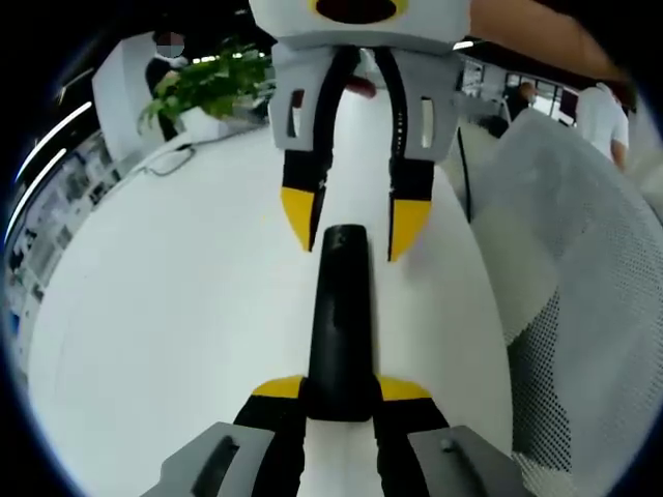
**I'd like to know the distance between the spot at pixel [288, 395] and the spot at pixel [285, 400]. Use centimeters. Answer in JSON.**
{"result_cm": 0.4}

**Let me check the distance from the spot at pixel [418, 340] to the spot at pixel [176, 297]. Use centimeters. Answer in JSON.**
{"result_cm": 20.9}

**For the log: distance between the spot at pixel [241, 385] and the spot at pixel [457, 212] in centimeters? Answer in JSON.**
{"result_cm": 26.0}

**Where along the depth axis is the spot at pixel [285, 400], counting from the camera in centimeters? Answer in JSON.**
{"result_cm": 7.7}

